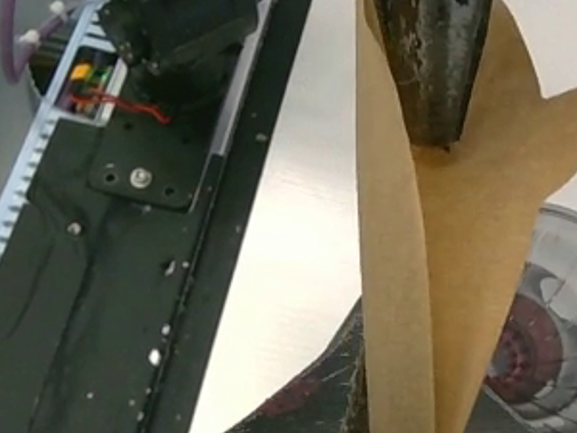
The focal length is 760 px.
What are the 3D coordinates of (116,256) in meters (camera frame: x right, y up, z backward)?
(-0.109, -0.026, -0.513)

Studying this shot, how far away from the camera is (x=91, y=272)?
50.8 centimetres

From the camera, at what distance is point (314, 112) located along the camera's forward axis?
56.4 centimetres

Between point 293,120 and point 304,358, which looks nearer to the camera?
point 304,358

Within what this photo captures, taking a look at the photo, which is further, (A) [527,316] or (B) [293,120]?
(B) [293,120]

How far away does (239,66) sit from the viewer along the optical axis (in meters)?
0.57

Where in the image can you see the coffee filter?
[439,220]

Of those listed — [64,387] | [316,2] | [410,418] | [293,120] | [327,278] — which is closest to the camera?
[410,418]

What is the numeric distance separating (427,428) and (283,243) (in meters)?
0.45

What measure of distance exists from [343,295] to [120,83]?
8.60 inches

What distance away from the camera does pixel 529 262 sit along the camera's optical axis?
0.34 meters

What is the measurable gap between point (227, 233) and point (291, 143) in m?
0.08

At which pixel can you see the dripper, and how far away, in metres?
(574, 316), 0.334 metres

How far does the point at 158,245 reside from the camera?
1.701 ft

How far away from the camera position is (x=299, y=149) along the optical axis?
55.2 cm

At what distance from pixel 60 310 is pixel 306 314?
153mm

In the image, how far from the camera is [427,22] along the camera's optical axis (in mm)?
77

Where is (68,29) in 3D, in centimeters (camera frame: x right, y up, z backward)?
(-15.7, 13.6, -57.6)

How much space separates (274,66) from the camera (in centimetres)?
58.0
